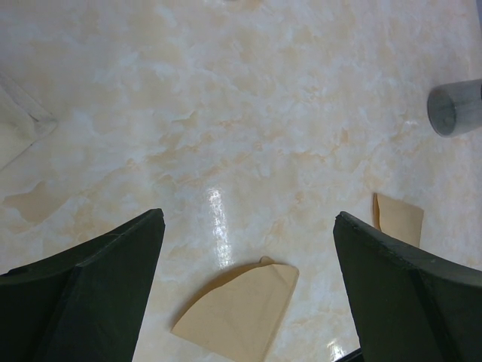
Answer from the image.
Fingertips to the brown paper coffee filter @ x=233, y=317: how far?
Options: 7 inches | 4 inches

7 inches

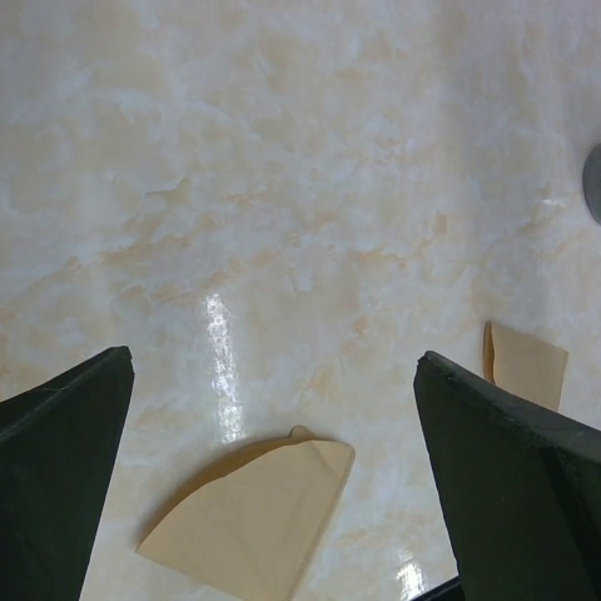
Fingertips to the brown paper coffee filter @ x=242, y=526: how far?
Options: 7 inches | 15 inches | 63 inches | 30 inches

7 inches

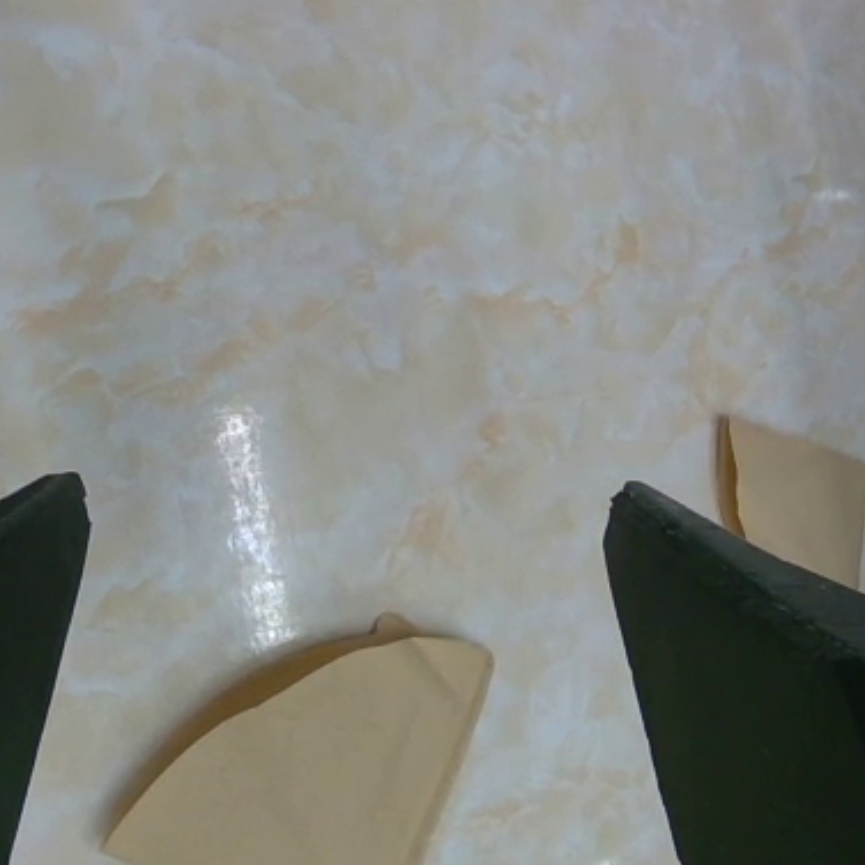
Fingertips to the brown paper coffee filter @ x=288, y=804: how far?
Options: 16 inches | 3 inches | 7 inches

7 inches

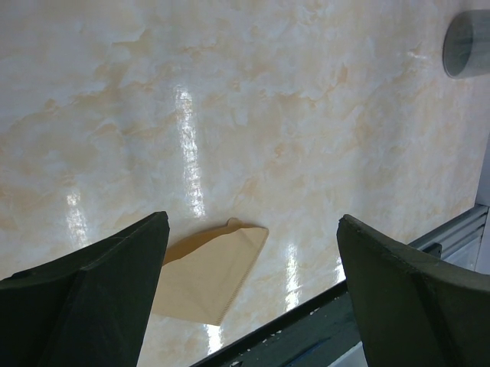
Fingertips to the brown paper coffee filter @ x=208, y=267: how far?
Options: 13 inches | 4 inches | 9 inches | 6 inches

6 inches

